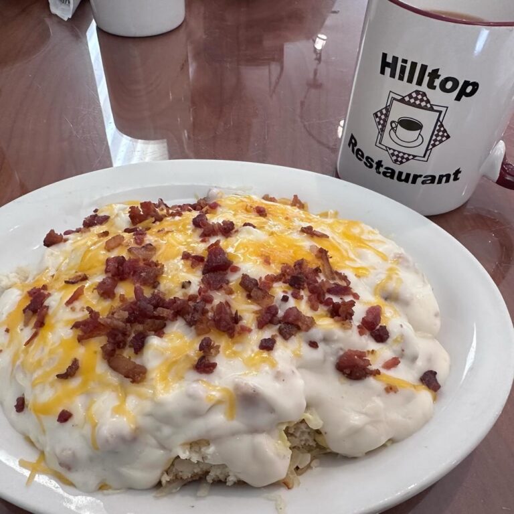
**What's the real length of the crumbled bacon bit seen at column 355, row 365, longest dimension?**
2.0 centimeters

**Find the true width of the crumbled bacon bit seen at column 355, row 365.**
1.4 centimeters

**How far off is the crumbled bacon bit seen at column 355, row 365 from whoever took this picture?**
35.6 centimeters

